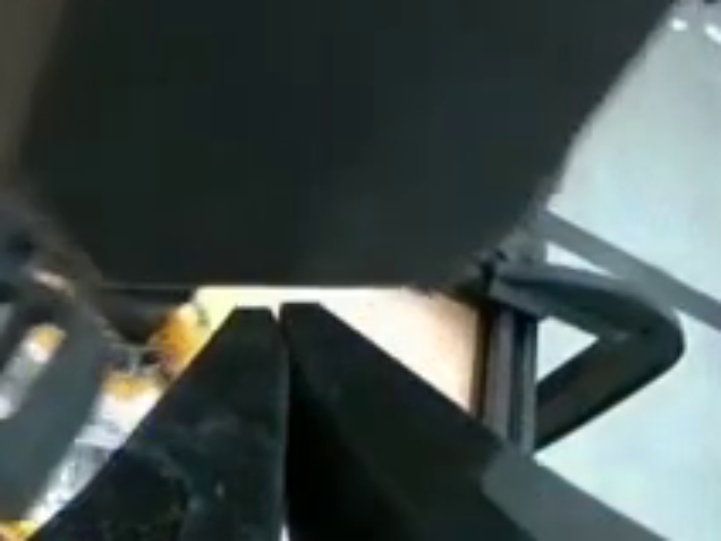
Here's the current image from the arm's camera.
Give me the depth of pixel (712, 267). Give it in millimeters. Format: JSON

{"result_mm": 2203}

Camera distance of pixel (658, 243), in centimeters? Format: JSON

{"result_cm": 215.9}

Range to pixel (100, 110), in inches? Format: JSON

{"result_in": 3.3}

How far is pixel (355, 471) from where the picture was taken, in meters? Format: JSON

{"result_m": 0.077}

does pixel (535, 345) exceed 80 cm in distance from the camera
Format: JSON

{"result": false}

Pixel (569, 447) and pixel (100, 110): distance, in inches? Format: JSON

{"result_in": 67.4}

